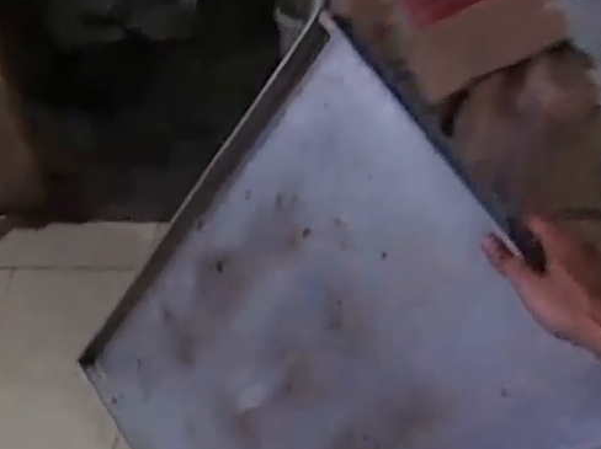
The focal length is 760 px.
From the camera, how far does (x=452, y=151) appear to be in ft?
3.286

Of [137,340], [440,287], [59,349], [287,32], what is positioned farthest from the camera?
[287,32]

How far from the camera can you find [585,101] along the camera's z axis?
0.877 m

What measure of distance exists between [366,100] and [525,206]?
0.391m

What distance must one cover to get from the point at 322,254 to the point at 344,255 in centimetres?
2.8

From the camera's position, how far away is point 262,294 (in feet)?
2.862

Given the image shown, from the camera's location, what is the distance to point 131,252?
2134 mm

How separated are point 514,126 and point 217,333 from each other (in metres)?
0.452

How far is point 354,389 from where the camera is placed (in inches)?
30.92

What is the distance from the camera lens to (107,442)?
65.64 inches

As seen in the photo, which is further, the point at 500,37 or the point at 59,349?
the point at 59,349

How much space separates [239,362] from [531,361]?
38.9 centimetres

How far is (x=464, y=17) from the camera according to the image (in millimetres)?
1050

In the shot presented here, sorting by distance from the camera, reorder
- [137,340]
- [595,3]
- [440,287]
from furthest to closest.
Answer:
[137,340] > [595,3] > [440,287]

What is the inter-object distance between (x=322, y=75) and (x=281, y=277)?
0.234m

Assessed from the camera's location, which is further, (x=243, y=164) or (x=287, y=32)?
(x=287, y=32)

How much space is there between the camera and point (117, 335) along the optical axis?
40.98 inches

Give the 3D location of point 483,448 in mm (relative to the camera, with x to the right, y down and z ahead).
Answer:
(172, 211, 721)

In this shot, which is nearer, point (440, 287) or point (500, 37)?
point (440, 287)

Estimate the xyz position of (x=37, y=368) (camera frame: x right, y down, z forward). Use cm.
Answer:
(-71.1, 38.9, 198.4)

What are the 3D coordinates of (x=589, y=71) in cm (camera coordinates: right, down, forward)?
(31.4, -16.5, 87.8)

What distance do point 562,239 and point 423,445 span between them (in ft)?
0.907

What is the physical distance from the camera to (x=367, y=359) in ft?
2.486
